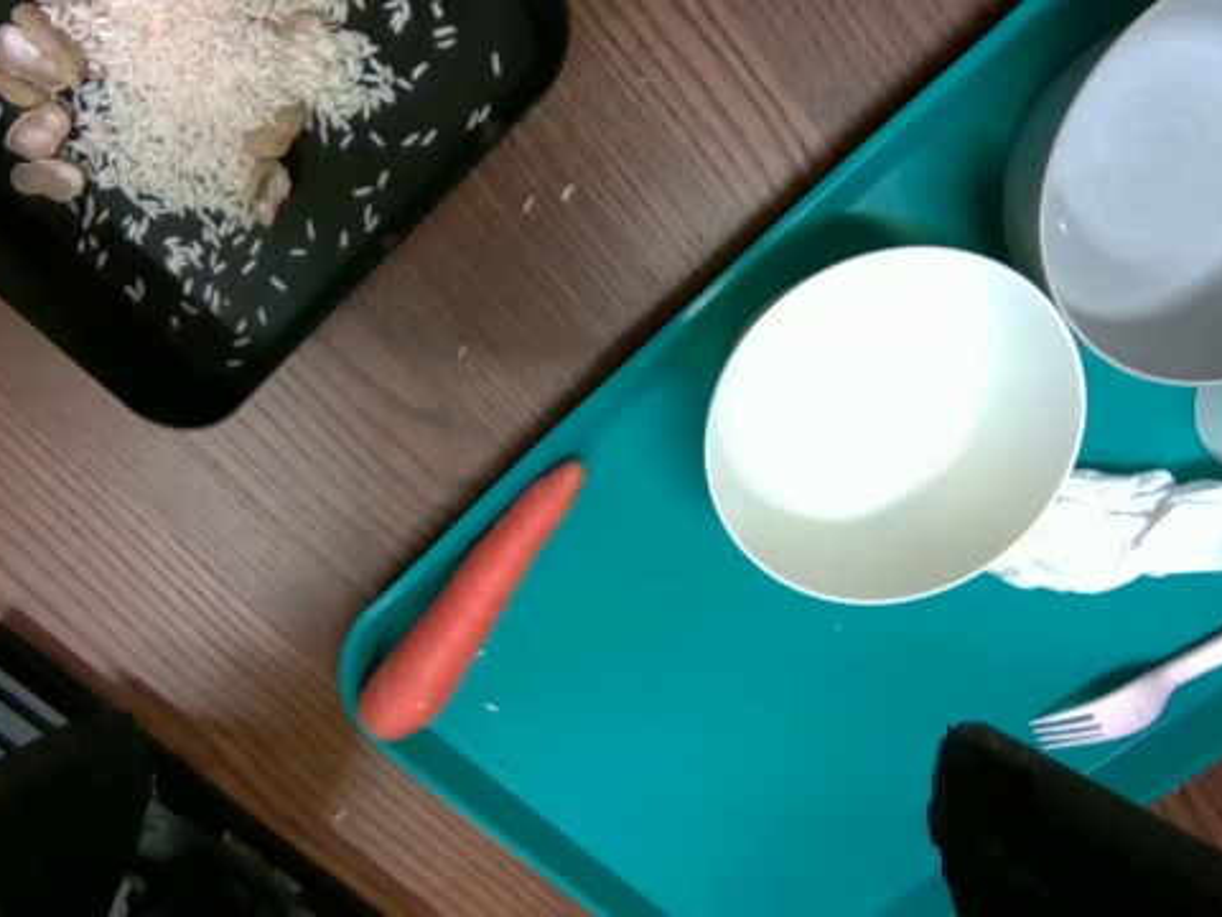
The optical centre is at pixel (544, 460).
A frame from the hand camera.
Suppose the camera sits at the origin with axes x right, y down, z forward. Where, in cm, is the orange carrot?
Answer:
(-5.0, 8.6, 31.6)
